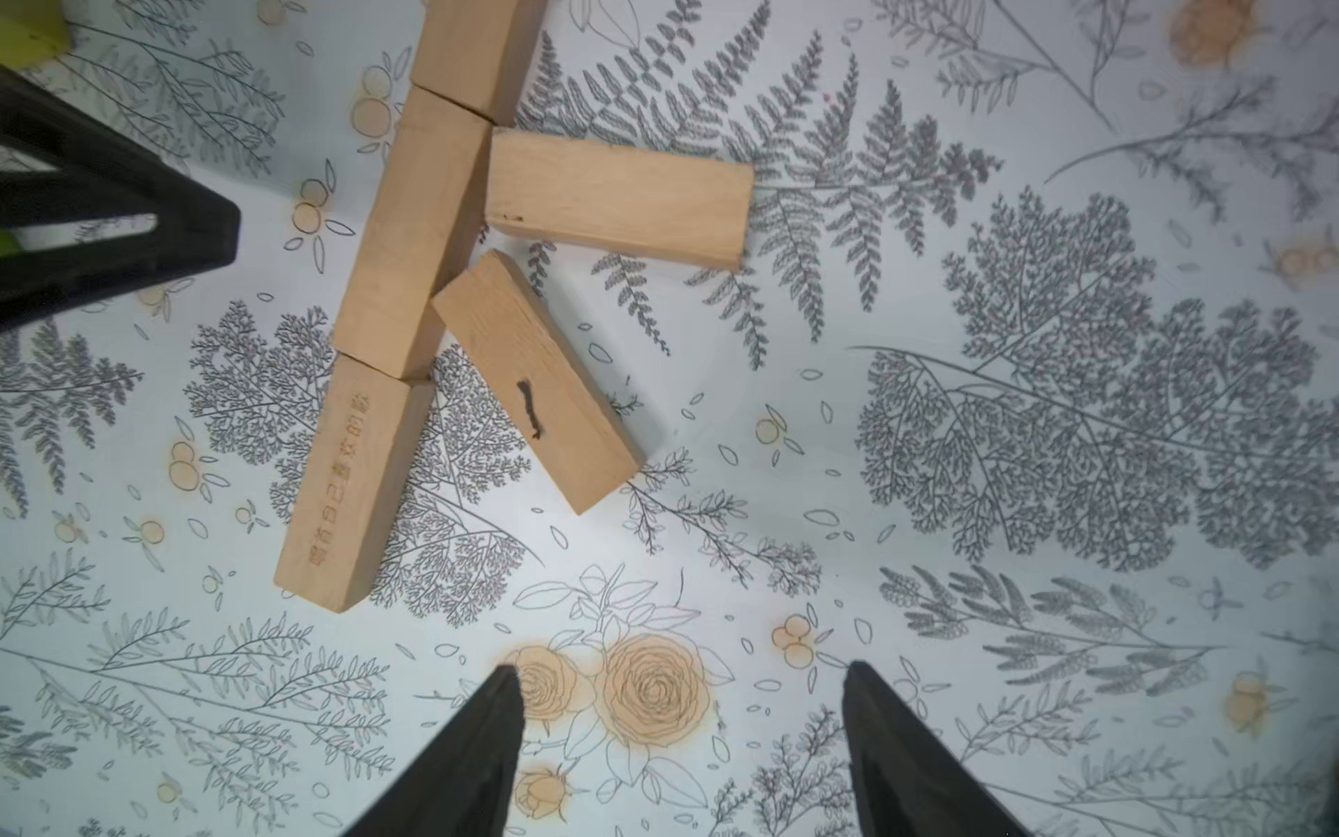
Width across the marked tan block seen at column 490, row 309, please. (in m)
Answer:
approx. 0.026 metres
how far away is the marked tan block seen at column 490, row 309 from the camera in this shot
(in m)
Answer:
approx. 0.139 metres
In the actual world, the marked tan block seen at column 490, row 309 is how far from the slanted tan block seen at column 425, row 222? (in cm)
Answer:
approx. 3.0 centimetres
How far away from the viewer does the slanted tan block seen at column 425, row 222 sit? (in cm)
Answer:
approx. 13.7 centimetres
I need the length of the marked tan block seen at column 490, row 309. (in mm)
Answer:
approx. 75 millimetres
